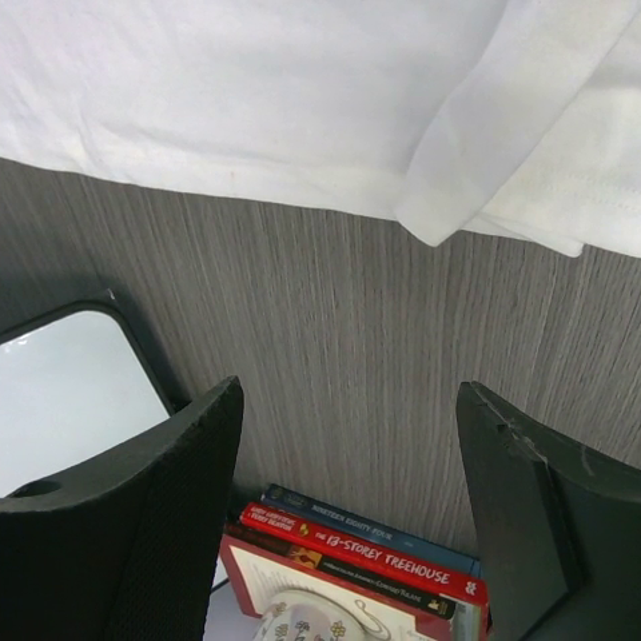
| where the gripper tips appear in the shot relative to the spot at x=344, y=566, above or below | above |
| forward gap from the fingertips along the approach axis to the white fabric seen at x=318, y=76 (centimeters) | 12 |
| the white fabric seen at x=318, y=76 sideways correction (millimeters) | 14 to the left |
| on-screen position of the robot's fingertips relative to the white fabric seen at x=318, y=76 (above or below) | below |
